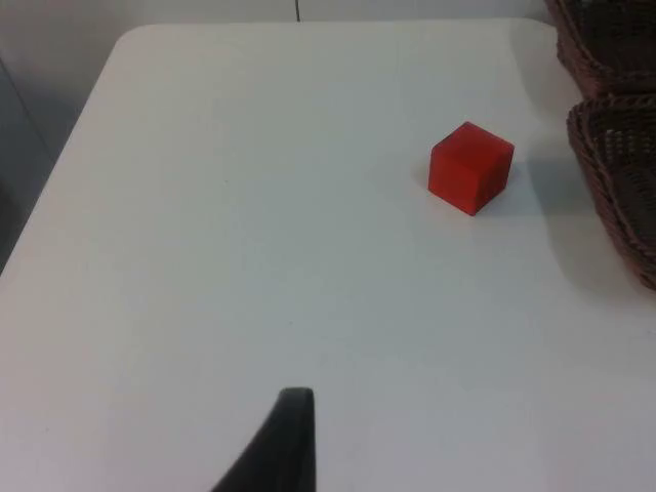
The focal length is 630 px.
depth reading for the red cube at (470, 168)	508 mm
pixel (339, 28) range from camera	748 mm
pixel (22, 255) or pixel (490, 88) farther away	pixel (490, 88)
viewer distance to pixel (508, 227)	531 mm
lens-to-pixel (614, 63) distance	646 mm
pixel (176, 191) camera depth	581 mm
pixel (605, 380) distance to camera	436 mm
